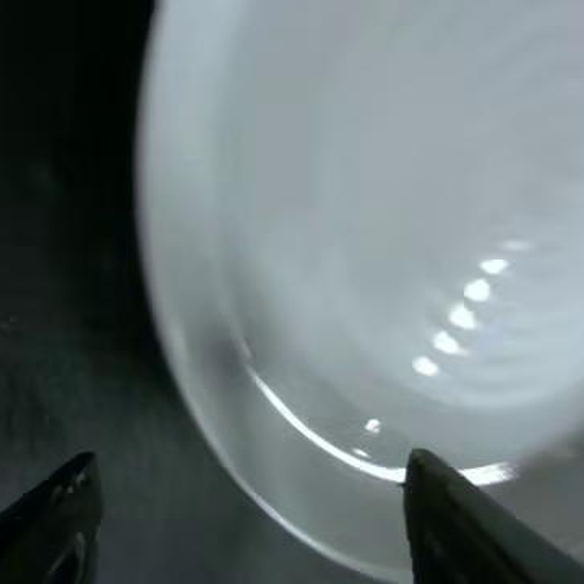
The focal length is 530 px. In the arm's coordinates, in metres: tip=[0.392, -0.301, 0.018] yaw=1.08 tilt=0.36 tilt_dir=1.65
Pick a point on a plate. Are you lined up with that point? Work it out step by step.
Plate: pixel (469, 244)
Spot straight below the gripper: (244, 463)
Offset right in the image ~ 0.056 m
Offset up in the image ~ 0.038 m
Image right, in the arm's axes = (cos(yaw), sin(yaw)) = (cos(1.08), sin(1.08)) = (0.471, 0.882)
Image up, in the arm's axes = (-sin(yaw), cos(yaw)) = (-0.882, 0.471)
Move = offset right * image right + offset up * image up = 0.056 * (0.471, 0.882) + 0.038 * (-0.882, 0.471) = (-0.007, 0.067) m
New position = tip + move = (0.392, -0.301) + (-0.007, 0.067) = (0.385, -0.234) m
Length of the move = sqrt((-0.007)**2 + 0.067**2) = 0.067 m
Lined up (within 0.02 m)? 0.067 >= 0.02, so no
